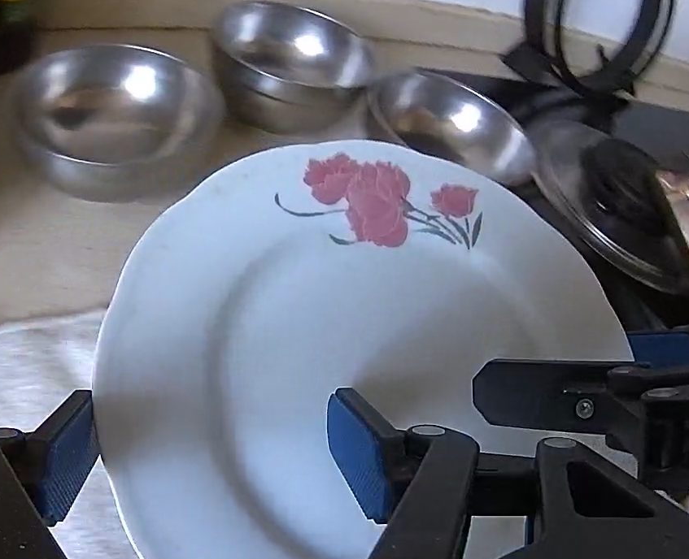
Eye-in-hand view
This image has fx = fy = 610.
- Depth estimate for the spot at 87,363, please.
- 0.245 m.
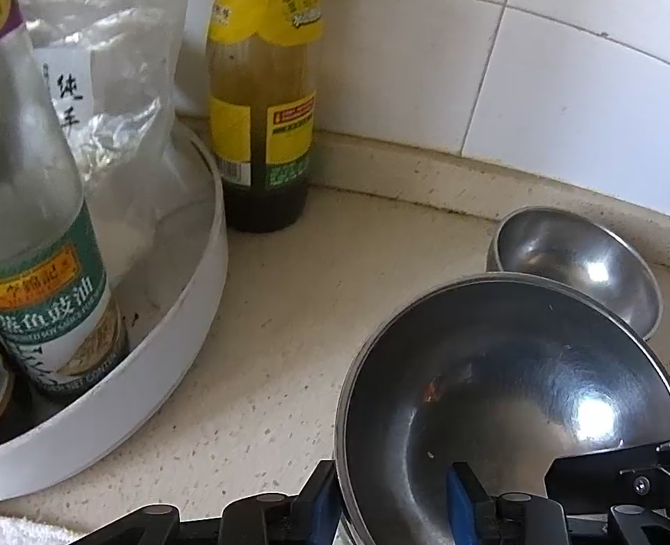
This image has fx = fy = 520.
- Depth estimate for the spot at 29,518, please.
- 0.204 m.
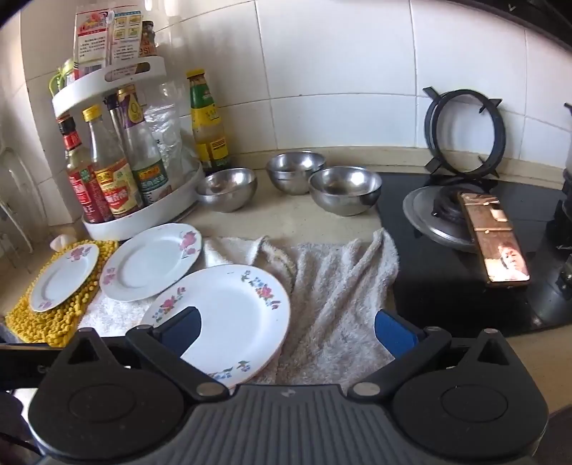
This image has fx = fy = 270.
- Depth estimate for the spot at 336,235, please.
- 0.377 m.
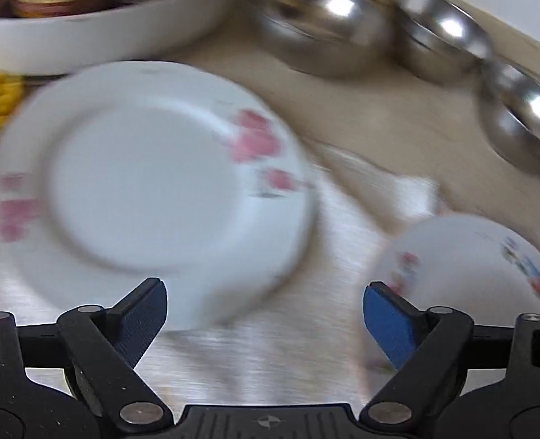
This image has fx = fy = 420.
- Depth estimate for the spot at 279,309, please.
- 0.194 m.
